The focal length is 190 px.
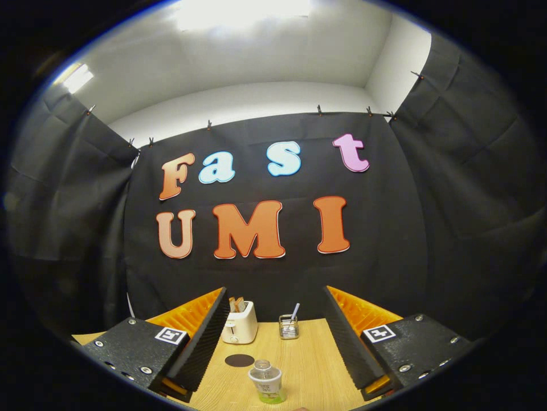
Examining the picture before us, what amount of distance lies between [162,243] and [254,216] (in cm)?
60.0

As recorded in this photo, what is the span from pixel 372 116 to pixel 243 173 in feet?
3.474

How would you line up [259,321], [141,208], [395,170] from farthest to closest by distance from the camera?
1. [141,208]
2. [395,170]
3. [259,321]

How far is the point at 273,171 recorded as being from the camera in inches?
38.51

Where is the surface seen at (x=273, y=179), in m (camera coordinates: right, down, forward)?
(0.001, -0.154, 0.959)

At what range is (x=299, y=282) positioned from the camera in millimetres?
767

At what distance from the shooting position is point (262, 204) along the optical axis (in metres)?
0.909

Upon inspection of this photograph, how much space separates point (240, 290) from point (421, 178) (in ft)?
3.889

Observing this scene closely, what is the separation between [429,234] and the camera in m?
0.706

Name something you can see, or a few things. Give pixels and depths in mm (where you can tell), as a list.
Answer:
- dark round coaster (239, 360)
- small wire holder (288, 327)
- wooden table (305, 365)
- toaster (240, 323): 512 mm

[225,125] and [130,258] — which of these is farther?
[225,125]

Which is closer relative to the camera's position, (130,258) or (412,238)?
(412,238)

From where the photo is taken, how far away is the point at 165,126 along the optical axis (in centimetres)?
175.5

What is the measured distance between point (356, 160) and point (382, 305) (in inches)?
35.02

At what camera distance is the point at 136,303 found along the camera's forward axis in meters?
0.816

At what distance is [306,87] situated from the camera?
1.858 m

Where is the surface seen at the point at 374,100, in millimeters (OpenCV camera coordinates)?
(1252, -1532, 1740)

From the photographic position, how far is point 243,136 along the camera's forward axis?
113.8 centimetres
